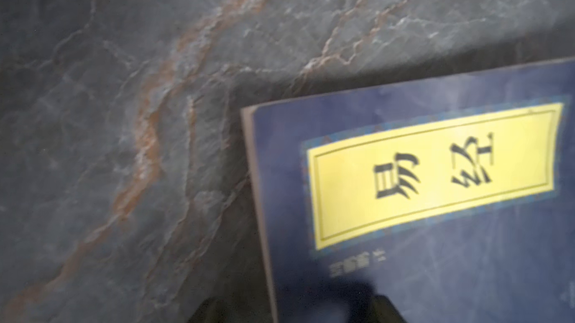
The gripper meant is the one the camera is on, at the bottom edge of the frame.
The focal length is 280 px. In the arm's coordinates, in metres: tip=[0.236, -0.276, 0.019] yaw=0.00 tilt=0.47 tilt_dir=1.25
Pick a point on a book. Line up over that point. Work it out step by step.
Book: pixel (483, 196)
Spot straight below the gripper: (287, 318)
Gap right in the picture ≈ 0.068 m
Gap up in the picture ≈ 0.037 m
Picture right, in the arm's axes = (cos(yaw), sin(yaw)) = (cos(0.00), sin(0.00)) = (1.000, 0.000)
Picture up, in the arm's axes = (-sin(yaw), cos(yaw)) = (0.000, 1.000)
Move = gap right · picture right + gap up · picture up = 0.068 · (1.000, 0.000) + 0.037 · (0.000, 1.000) = (0.068, 0.037) m
New position = tip + move = (0.236, -0.276) + (0.068, 0.037) = (0.304, -0.239) m
Length of the move = √(0.068² + 0.037²) = 0.077 m
Lined up before moving (within 0.02 m)? 0.077 ≥ 0.02, so no
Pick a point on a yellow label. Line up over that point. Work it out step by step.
Yellow label: pixel (386, 179)
Spot straight below the gripper: (287, 318)
Gap right in the picture ≈ 0.031 m
Gap up in the picture ≈ 0.043 m
Picture right, in the arm's axes = (cos(yaw), sin(yaw)) = (cos(0.00), sin(0.00)) = (1.000, 0.000)
Picture up, in the arm's axes = (-sin(yaw), cos(yaw)) = (0.000, 1.000)
Move = gap right · picture right + gap up · picture up = 0.031 · (1.000, 0.000) + 0.043 · (0.000, 1.000) = (0.031, 0.043) m
New position = tip + move = (0.236, -0.276) + (0.031, 0.043) = (0.267, -0.233) m
Length of the move = √(0.031² + 0.043²) = 0.053 m
Lined up before moving (within 0.02 m)? 0.053 ≥ 0.02, so no
